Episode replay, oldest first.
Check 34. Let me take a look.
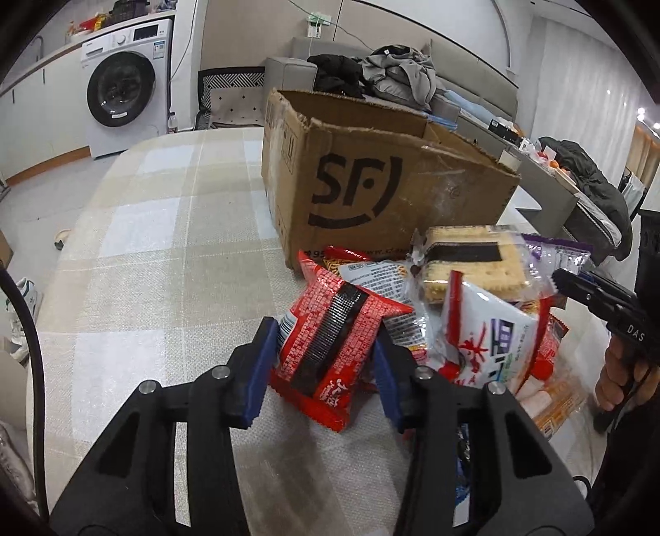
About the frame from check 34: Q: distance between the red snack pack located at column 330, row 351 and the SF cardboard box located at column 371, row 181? 10.4 cm
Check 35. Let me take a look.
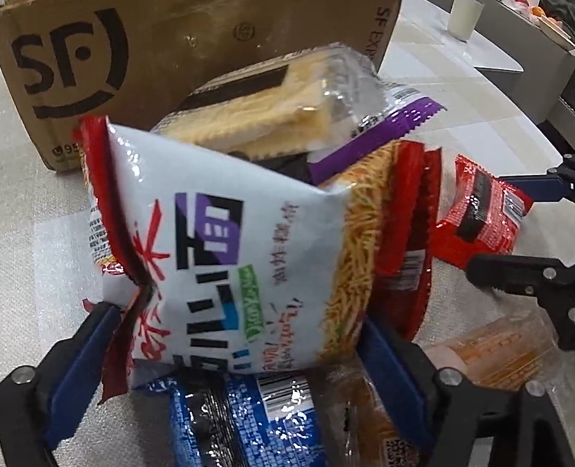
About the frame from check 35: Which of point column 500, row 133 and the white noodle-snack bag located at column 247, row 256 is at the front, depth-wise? the white noodle-snack bag located at column 247, row 256
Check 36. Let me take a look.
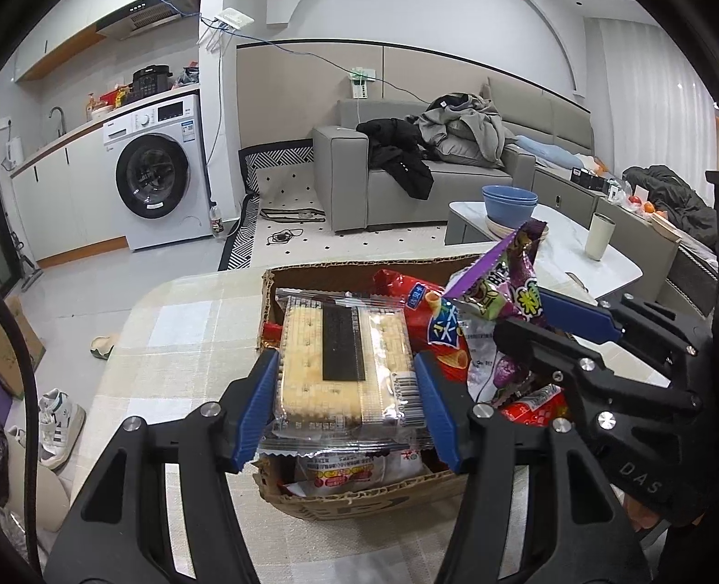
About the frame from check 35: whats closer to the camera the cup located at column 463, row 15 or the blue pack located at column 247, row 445 the blue pack
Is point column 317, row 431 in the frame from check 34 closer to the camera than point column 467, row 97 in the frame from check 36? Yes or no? yes
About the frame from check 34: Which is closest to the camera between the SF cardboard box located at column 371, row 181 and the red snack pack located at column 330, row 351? the red snack pack
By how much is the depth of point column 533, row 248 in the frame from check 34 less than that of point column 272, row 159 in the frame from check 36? 220.3 cm
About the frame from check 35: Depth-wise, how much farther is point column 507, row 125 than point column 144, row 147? 24.5 cm
